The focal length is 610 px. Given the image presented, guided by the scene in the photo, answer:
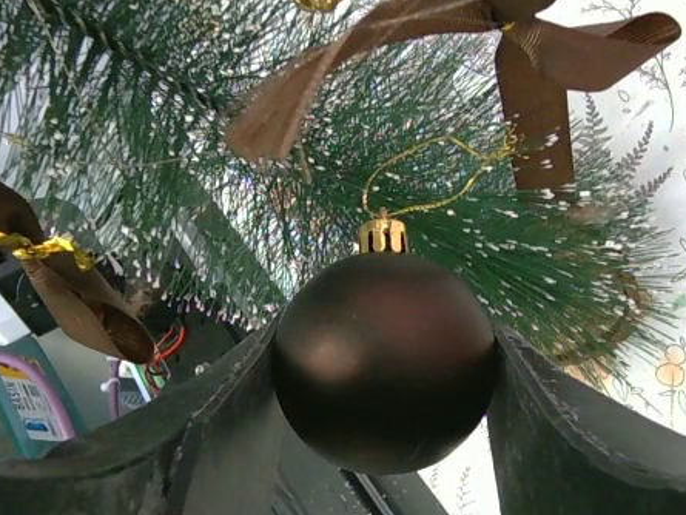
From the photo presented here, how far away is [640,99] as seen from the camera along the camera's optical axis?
310 millimetres

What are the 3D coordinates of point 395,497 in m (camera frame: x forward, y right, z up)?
(0.362, 0.032, -0.145)

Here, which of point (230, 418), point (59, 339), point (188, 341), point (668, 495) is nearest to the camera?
point (668, 495)

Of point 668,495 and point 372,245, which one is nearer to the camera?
point 668,495

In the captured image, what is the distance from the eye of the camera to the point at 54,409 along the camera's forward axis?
1.798ft

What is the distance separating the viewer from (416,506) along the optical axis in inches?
13.84

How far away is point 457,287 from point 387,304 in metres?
0.018

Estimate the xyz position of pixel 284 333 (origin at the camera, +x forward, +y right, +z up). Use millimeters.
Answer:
(128, -12, -16)

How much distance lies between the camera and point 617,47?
0.487 feet

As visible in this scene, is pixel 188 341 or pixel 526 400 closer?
pixel 526 400

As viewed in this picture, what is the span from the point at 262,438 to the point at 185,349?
0.397 metres

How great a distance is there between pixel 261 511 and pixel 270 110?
80mm

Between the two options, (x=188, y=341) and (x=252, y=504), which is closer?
(x=252, y=504)

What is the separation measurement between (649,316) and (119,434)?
27.3 centimetres

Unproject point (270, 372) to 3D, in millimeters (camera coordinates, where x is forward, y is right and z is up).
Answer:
(129, -15, -24)

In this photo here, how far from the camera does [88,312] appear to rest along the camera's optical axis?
6.44 inches

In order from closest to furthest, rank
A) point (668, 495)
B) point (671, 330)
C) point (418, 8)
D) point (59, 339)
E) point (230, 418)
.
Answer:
1. point (668, 495)
2. point (230, 418)
3. point (418, 8)
4. point (671, 330)
5. point (59, 339)

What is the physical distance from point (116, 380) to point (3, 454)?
0.341 feet

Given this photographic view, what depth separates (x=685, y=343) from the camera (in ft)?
0.900

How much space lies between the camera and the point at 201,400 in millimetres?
96

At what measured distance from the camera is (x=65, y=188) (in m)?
0.151

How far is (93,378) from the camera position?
579 millimetres

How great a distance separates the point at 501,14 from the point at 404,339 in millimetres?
74
